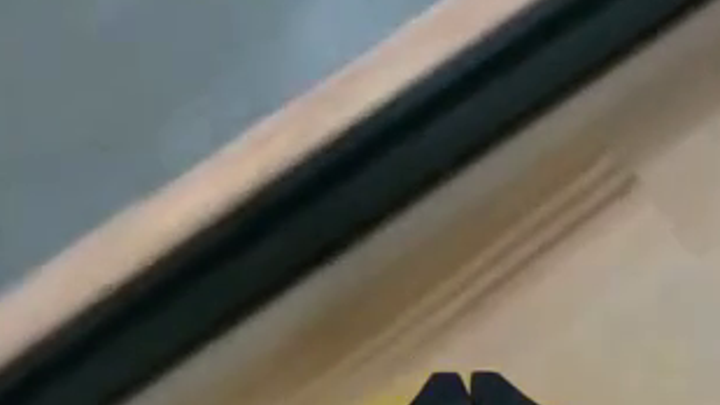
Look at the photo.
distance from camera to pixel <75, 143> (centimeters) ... 109.0
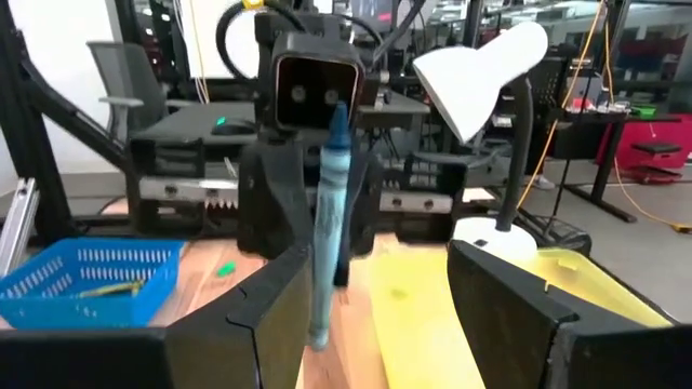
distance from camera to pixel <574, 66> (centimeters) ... 211.3
